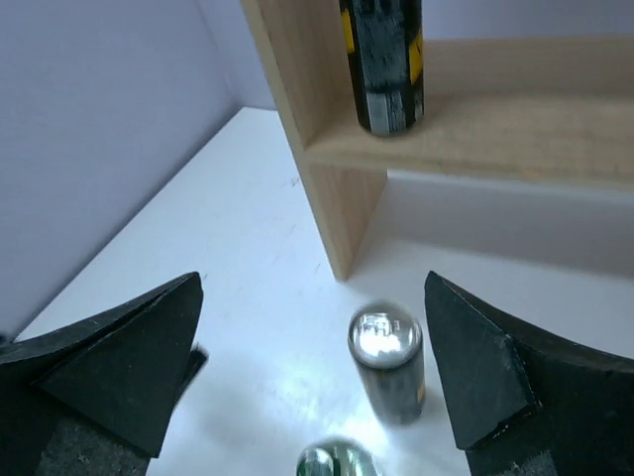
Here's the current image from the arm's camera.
How far away from the viewer does the shelf board seen at [536, 138] sit? Measure in centimetres.
29.3 centimeters
Should you shift left or right to be lined up with the black can seen at [381, 29]?
Right
if the hand moves 8.1 centimeters straight ahead, does it still fall short of the black can seen at [381, 29]
Reply YES or NO.
YES
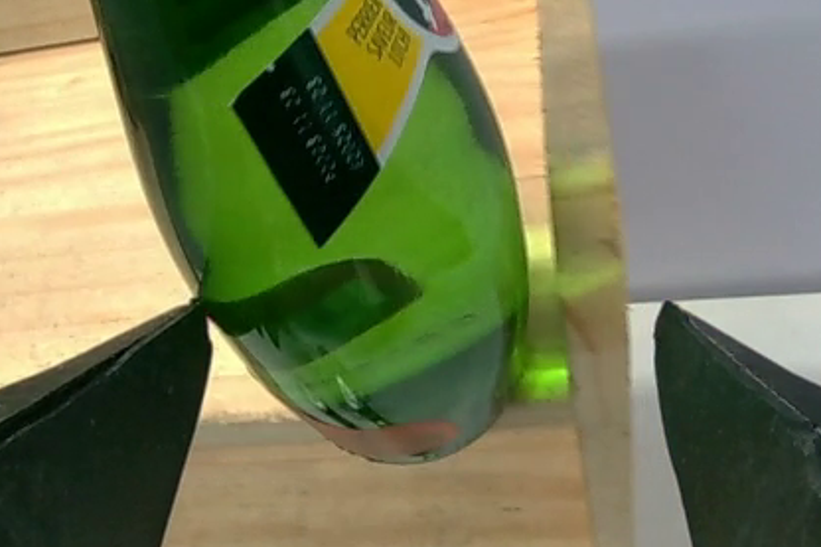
How far away from the viewer does the green Perrier bottle sit? Measure in centimetres.
11.0 centimeters
Should you shift left or right to be lined up with the green Perrier bottle?
Left
